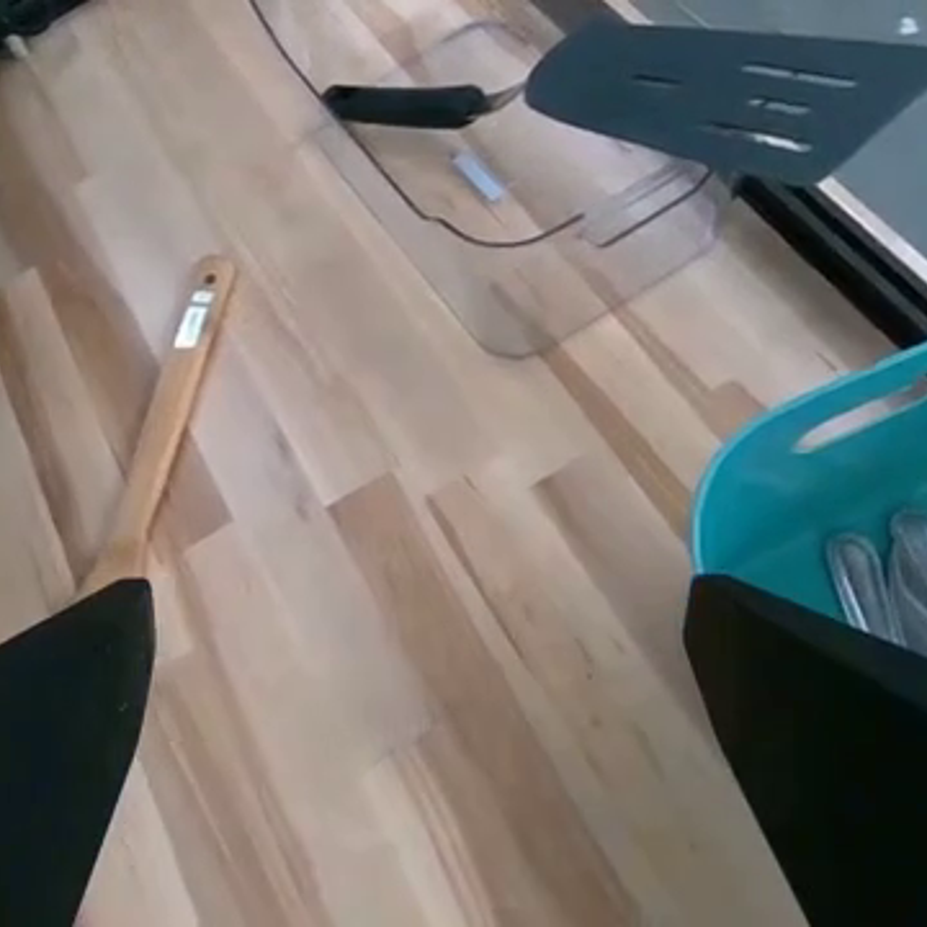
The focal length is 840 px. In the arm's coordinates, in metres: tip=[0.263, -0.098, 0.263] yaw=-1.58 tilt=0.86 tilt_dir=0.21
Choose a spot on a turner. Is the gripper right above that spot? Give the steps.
Turner: at (760, 104)
Where the gripper would land: (539, 800)
Offset right in the image ≈ 0.116 m
Offset up in the image ≈ 0.243 m
Image right, in the arm's axes = (cos(yaw), sin(yaw)) = (cos(-1.58), sin(-1.58)) = (-0.009, -1.000)
Image up, in the arm's axes = (-sin(yaw), cos(yaw)) = (1.000, -0.009)
Move = offset right * image right + offset up * image up = 0.116 * (-0.009, -1.000) + 0.243 * (1.000, -0.009) = (0.242, -0.118) m
Target = tip + move = (0.263, -0.098) + (0.242, -0.118) = (0.505, -0.216) m
Distance to move = sqrt(0.242^2 + (-0.118)^2) = 0.269 m
Lined up (within 0.02 m)? 0.269 >= 0.02, so no
